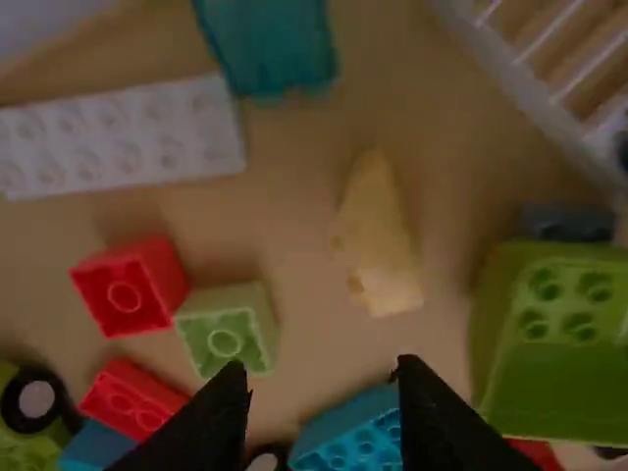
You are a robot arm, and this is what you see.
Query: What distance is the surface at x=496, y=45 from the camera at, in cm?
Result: approx. 11.3 centimeters
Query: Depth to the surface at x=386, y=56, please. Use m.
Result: approx. 0.120 meters
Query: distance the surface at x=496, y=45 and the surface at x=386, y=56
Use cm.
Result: approx. 3.2 centimeters
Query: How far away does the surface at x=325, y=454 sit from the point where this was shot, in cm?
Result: approx. 17.0 centimeters
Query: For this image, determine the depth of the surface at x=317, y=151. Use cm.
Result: approx. 13.5 centimeters
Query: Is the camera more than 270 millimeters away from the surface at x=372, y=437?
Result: no
